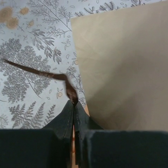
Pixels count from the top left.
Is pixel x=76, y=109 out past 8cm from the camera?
yep
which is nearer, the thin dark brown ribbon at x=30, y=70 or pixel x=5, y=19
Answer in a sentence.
The thin dark brown ribbon at x=30, y=70 is the nearer one.
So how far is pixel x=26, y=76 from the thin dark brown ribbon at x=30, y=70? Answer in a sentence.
It comes to 1.2cm.
